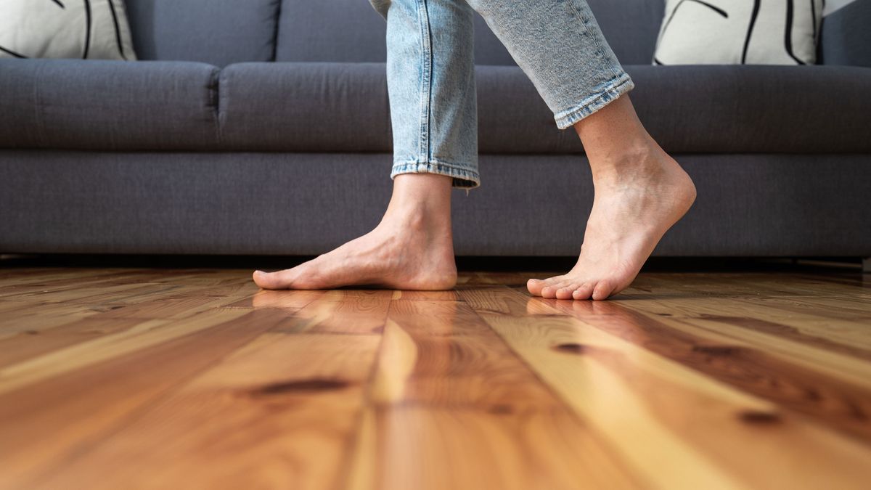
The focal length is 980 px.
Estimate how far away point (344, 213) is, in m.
1.59
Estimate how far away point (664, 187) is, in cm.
111.9
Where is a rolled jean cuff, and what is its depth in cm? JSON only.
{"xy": [440, 169], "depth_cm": 115.1}
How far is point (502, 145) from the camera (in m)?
1.59
